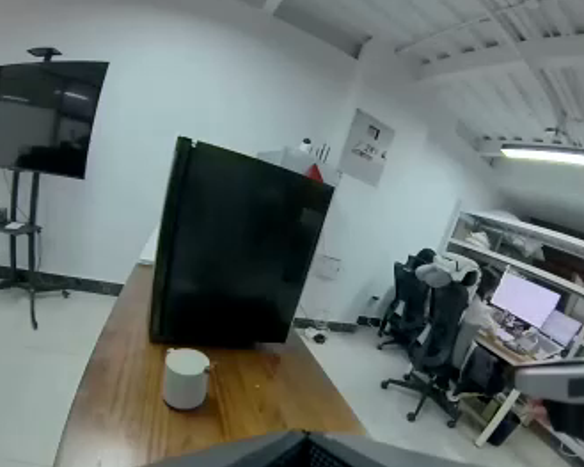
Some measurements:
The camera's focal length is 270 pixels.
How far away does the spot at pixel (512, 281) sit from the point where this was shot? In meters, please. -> 1.99 m
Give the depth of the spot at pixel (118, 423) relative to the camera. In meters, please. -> 0.33 m
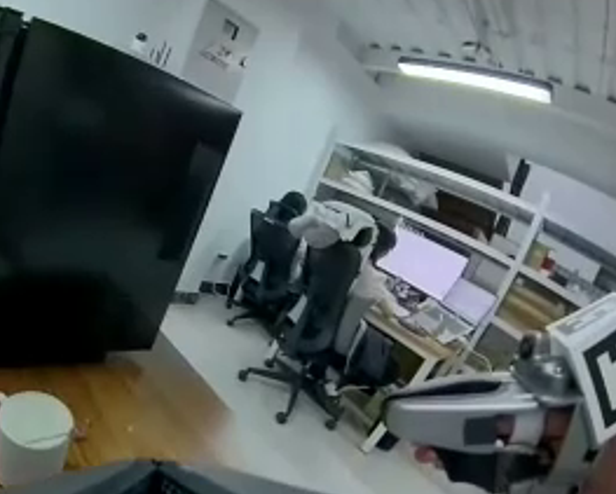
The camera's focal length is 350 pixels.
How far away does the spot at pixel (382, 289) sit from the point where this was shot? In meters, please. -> 2.07 m
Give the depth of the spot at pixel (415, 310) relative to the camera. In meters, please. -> 2.61 m
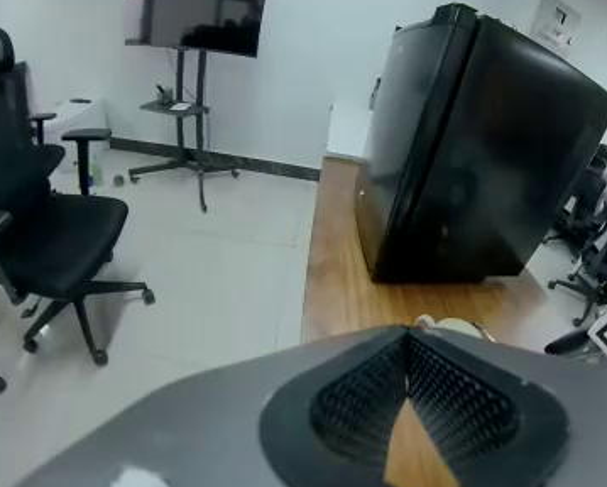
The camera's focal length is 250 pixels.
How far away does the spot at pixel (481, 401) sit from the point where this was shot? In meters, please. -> 0.06 m
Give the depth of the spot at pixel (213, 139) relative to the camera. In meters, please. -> 2.16 m
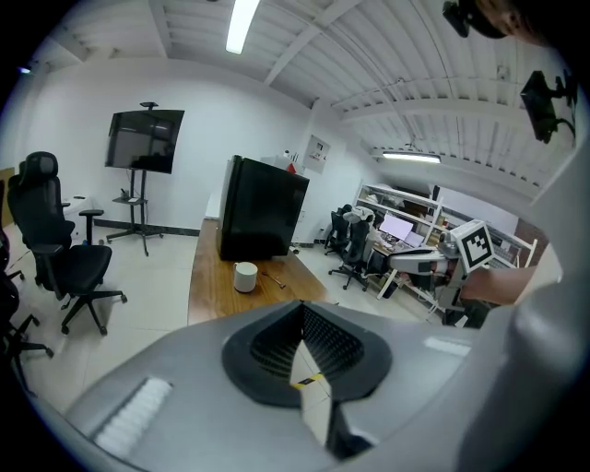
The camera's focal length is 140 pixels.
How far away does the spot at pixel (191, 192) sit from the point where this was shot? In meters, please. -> 1.73 m
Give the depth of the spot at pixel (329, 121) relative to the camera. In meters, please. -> 2.18 m
